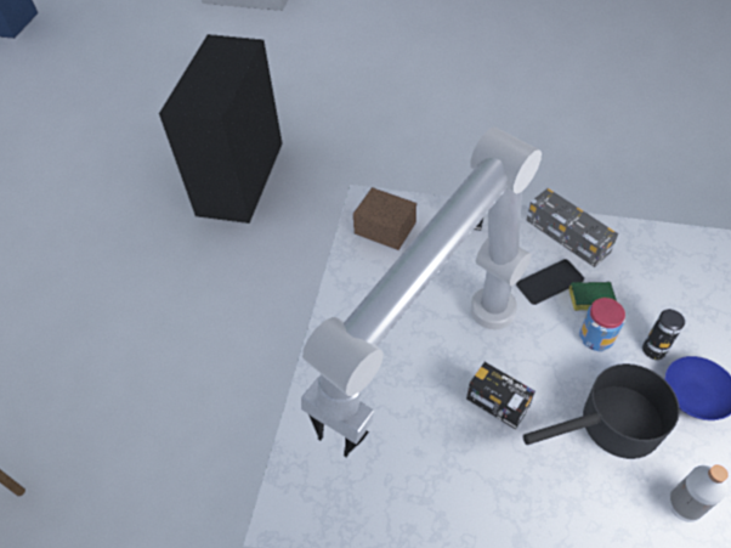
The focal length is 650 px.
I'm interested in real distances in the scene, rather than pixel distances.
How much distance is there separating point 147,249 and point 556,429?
74.15 inches

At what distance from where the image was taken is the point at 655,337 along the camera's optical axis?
4.548 feet

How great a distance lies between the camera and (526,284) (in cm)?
157.0

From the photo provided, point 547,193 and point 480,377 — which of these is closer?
point 480,377

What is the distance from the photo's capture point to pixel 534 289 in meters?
1.560

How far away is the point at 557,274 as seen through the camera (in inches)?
62.44

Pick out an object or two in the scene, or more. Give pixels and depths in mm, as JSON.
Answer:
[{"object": "bottle", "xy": [698, 492], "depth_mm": 1139}, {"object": "can", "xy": [663, 334], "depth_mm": 1361}, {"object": "box", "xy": [571, 227], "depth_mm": 1586}]

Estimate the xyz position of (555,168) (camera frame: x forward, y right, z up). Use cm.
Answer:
(280.9, 83.3, 46.4)

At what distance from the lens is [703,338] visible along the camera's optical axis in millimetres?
1469

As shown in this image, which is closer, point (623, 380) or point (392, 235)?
point (623, 380)

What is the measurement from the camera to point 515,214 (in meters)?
1.183

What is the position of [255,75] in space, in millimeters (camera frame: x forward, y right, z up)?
(2500, -420, 760)

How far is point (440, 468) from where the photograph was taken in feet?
4.304

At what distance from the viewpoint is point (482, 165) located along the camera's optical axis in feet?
3.460

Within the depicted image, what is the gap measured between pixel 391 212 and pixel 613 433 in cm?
73.4

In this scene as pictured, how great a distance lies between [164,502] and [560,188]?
1.922 m

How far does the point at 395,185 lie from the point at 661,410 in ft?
5.432
